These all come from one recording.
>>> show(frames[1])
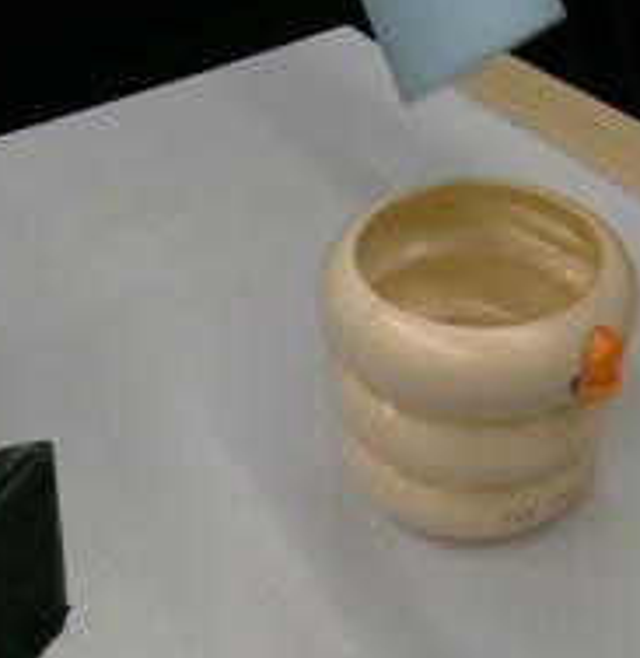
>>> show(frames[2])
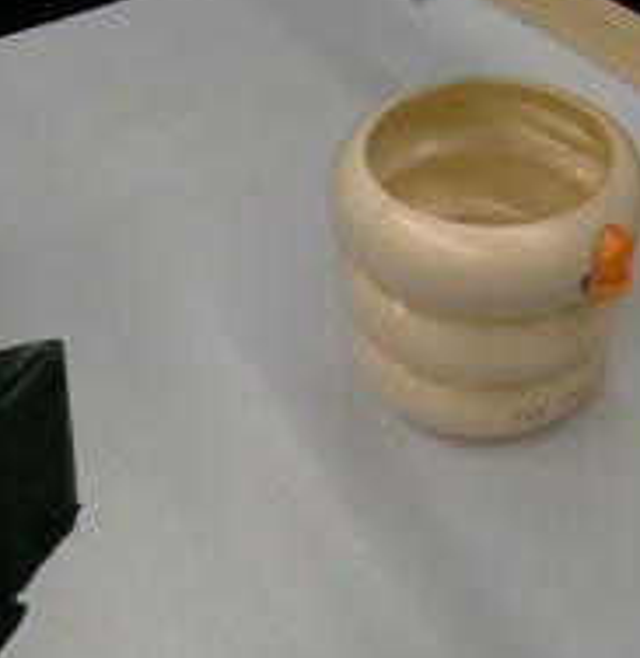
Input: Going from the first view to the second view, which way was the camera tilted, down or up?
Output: Down.
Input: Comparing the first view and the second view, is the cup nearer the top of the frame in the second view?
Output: Yes.
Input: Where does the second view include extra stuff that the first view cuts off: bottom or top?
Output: Bottom.
